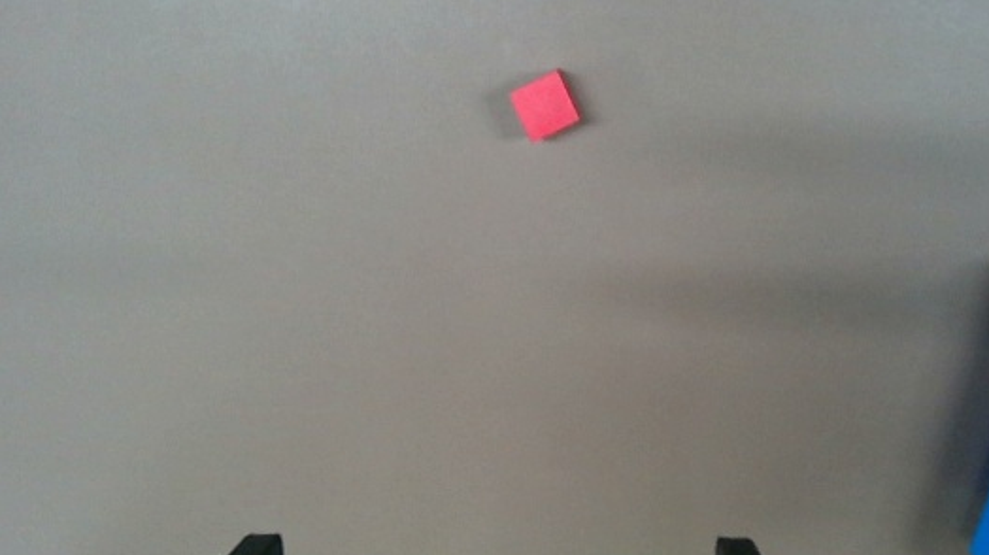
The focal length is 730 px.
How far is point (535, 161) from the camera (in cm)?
51.0
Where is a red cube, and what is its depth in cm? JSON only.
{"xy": [544, 102], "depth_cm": 47.8}
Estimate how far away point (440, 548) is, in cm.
62.9
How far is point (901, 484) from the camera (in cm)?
57.6
